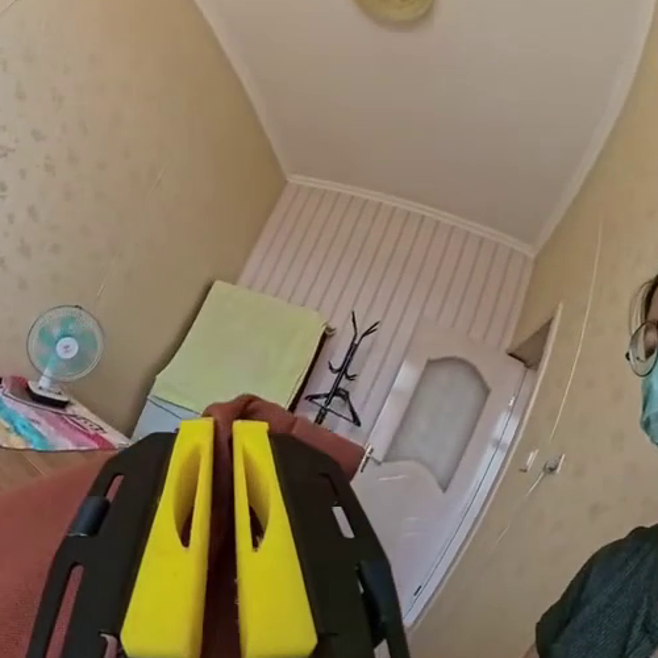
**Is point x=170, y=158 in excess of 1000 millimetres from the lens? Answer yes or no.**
Yes.

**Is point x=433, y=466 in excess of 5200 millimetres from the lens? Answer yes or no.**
No.

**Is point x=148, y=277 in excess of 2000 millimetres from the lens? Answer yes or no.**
Yes.

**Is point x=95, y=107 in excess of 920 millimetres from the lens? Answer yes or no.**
Yes.

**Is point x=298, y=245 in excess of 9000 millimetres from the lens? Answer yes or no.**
No.

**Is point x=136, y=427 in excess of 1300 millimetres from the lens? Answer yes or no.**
Yes.

